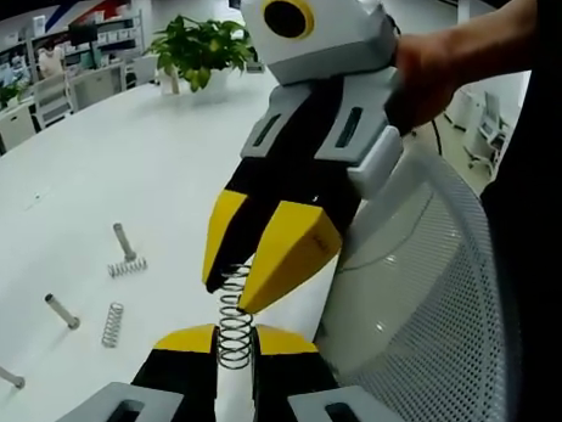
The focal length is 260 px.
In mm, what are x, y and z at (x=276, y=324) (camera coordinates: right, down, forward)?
(-1, 117, 248)

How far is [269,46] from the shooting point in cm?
12.5

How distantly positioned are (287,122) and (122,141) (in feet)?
2.051

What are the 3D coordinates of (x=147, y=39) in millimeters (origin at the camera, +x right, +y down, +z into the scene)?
(-3305, -4578, 4979)

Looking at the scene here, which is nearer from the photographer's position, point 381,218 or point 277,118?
point 277,118

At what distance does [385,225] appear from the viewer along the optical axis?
0.312 metres

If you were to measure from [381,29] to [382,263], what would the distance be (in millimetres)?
250

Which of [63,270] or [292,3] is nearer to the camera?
[292,3]

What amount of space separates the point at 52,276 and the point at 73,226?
0.106 m

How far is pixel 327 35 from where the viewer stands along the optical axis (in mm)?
104

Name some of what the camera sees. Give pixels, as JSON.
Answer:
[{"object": "spring", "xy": [235, 318]}]

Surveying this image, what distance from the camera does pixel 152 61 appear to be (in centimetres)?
131.5

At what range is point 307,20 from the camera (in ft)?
0.324

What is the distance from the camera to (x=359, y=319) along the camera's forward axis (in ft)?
0.840

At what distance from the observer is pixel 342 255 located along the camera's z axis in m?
0.344

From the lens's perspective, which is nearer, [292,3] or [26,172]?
[292,3]

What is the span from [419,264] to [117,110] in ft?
3.564

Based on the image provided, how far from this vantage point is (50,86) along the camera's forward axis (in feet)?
5.534
